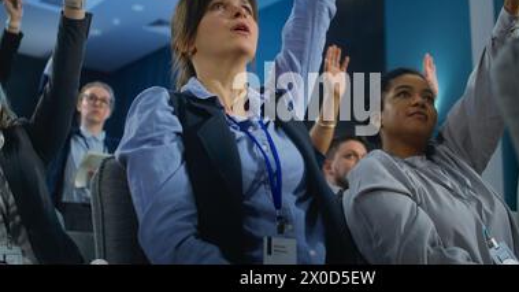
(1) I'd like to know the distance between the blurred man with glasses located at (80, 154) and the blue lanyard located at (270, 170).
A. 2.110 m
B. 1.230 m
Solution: A
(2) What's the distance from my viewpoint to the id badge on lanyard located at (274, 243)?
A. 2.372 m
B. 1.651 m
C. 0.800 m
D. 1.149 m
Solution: A
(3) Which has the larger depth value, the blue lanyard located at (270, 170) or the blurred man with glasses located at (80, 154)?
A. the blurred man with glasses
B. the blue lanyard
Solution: A
